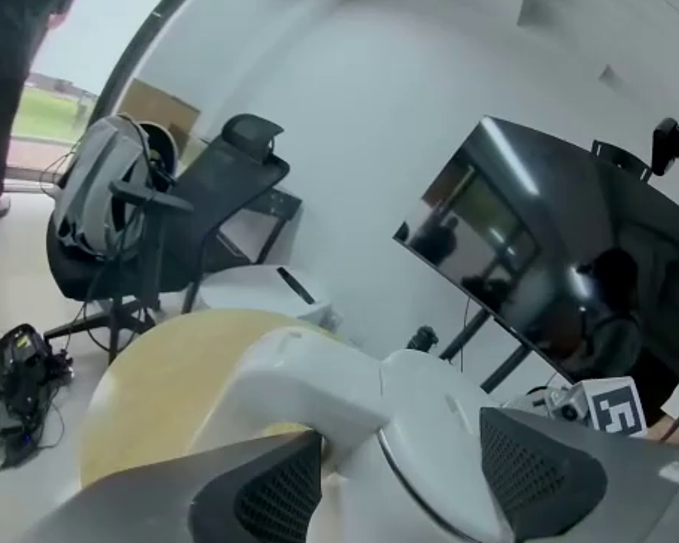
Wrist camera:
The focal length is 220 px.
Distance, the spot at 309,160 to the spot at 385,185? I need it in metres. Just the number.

0.511

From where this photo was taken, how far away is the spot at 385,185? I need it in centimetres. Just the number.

114.6

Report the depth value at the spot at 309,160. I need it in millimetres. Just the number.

1342

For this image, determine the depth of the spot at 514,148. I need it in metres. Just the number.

0.643

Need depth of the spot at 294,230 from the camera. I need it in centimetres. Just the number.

139.8

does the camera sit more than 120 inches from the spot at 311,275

No

